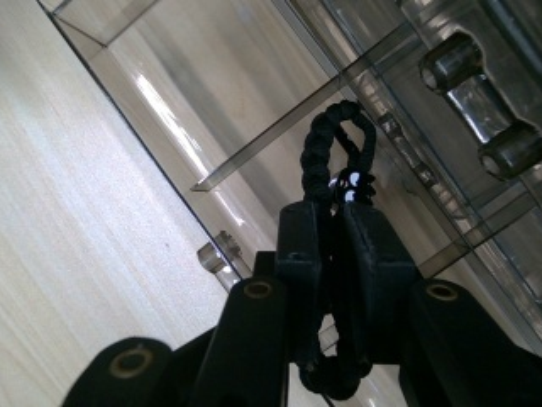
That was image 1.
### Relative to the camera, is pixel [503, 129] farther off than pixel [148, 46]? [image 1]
No

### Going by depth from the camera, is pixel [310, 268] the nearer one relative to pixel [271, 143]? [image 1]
Yes

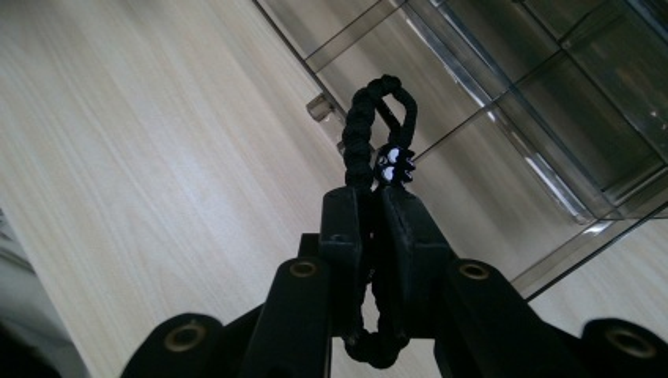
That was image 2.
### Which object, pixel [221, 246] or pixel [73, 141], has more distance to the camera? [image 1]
Pixel [73, 141]

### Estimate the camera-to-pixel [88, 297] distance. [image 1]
18.2 centimeters

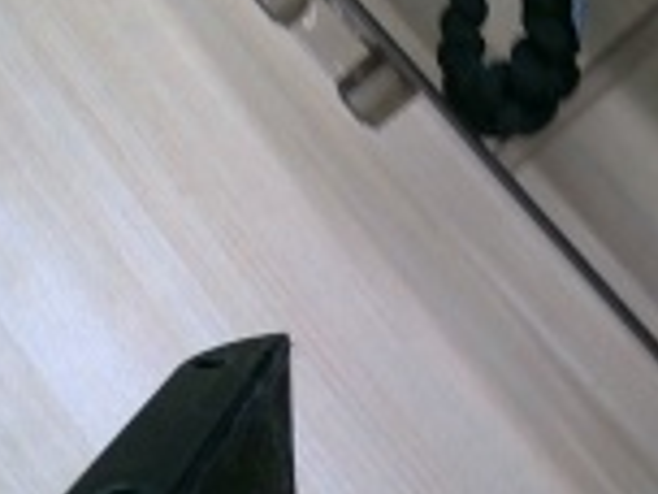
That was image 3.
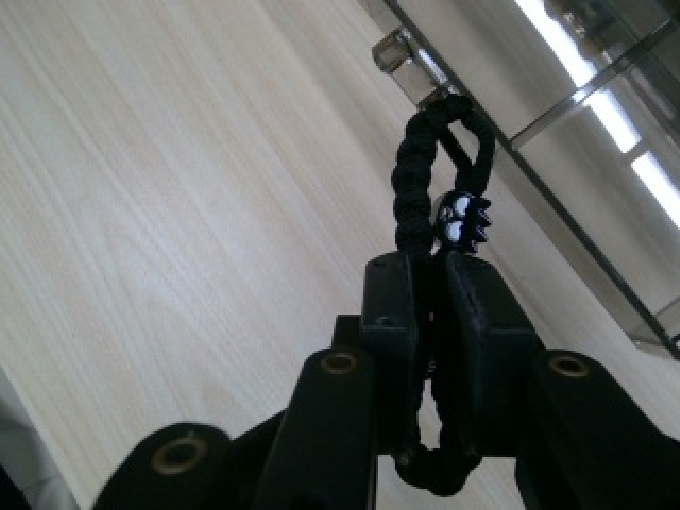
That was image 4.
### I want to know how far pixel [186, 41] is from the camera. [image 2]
22.5 centimeters

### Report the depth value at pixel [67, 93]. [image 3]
23.0 centimeters

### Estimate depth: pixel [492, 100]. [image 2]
20.3 centimeters

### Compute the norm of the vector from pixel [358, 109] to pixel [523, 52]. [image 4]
7.4 centimeters

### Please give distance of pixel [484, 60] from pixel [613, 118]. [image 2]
8.1 centimeters

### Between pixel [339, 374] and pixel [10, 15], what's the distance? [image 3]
11.5 centimeters

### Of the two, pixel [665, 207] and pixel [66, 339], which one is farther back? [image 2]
Pixel [66, 339]

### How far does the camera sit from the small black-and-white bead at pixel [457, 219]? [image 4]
9.6 centimeters

